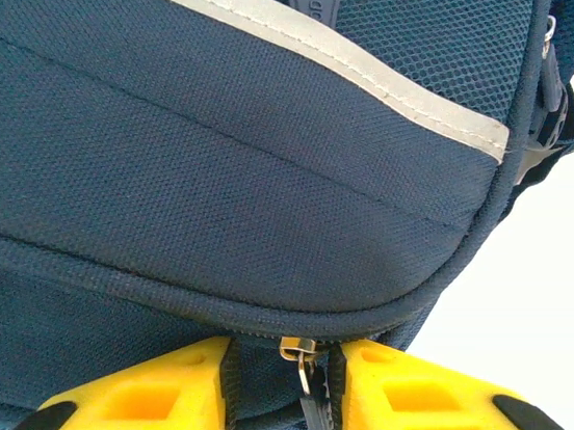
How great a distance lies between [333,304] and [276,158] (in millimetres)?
30

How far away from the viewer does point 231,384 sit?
0.282ft

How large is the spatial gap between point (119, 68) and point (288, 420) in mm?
86

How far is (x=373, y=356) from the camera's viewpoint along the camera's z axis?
0.080 meters

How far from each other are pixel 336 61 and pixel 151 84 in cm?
3.7

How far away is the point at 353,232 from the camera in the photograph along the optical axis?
81 mm

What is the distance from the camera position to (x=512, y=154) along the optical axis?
0.300 ft

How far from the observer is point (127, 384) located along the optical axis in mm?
69

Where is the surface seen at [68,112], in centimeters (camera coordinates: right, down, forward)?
(-3.7, -1.7, 6.8)

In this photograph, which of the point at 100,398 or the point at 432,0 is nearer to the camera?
the point at 100,398

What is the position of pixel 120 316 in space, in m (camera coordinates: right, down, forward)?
(-0.034, 0.021, 0.083)

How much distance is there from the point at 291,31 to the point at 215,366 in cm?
6.6

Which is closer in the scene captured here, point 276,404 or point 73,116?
point 73,116

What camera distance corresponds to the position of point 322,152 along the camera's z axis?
7.9 centimetres

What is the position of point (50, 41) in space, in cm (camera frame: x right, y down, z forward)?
(-4.2, -3.1, 7.0)

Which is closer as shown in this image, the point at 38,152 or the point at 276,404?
the point at 38,152

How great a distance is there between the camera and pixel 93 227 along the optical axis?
0.067 m

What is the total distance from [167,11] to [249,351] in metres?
0.071

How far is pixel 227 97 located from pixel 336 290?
42 mm

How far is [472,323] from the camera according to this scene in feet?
0.750

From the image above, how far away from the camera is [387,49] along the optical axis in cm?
8.6
